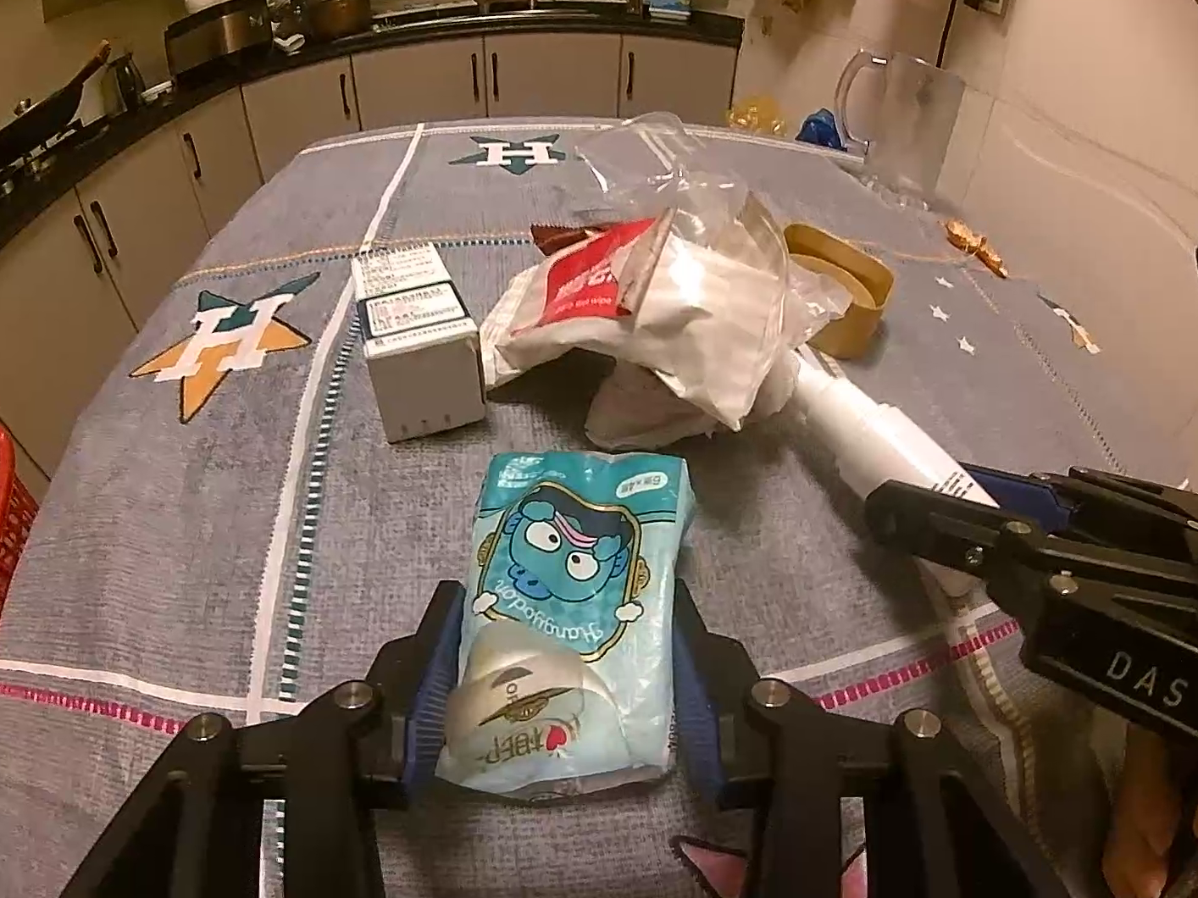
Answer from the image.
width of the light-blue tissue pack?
43 millimeters

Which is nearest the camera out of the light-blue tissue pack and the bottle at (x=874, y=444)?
The light-blue tissue pack

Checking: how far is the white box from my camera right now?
149 millimeters

